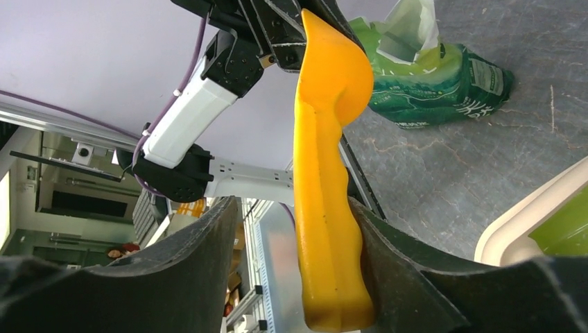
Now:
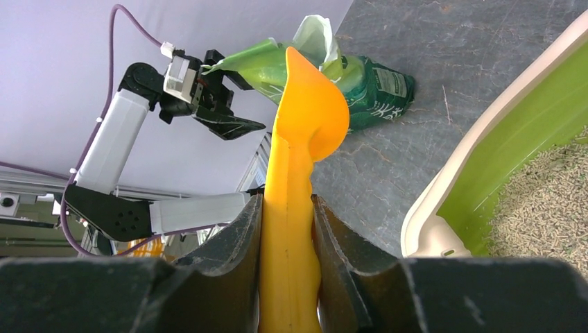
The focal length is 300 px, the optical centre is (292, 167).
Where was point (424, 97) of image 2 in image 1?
[523, 97]
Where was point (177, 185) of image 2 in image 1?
[231, 155]
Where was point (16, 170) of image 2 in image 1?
[92, 124]
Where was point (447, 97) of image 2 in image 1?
[555, 100]
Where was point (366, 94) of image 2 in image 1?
[458, 88]
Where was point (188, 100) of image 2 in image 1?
hidden
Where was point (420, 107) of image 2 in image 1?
[516, 108]
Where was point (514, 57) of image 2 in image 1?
out of view
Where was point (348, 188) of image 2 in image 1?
[412, 185]
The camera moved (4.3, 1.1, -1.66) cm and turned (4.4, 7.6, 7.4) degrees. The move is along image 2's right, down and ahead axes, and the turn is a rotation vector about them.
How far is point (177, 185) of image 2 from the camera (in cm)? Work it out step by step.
In image 1: (231, 155)
Lens distortion: small
Without the rotation = (231, 155) rotated by (-4.4, -7.6, -7.4) degrees = (189, 189)
Shift in x = 189 - 177 = 12 px
Pixels from centre = 189 - 292 = -103 px
Depth = (focal length · move right - pixels from centre · move ahead) / shift = (300 · 4.3 - (-103) · (-1.66)) / 12 = (1290 - 170.98) / 12 = 1119.02 / 12 = 93.3 cm
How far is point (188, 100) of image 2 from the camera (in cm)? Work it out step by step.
In image 1: hidden, so can't triangulate
Estimated depth ≈ 50.5 cm
